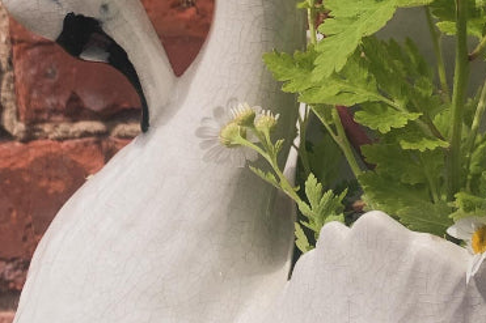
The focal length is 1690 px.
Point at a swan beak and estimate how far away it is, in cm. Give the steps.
Location: (101, 50)
Edges: (66, 15), (148, 123)
Size in pixels = sqrt((148 - 66)^2 + (123 - 15)^2) = 136 px
Physical size: about 2.9 cm
Depth = focal length * physical size / size in pixels = 1690 * 2.9 / 136 = 36.0 cm
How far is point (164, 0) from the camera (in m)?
0.474
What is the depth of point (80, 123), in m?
0.486
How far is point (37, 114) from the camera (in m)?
0.486
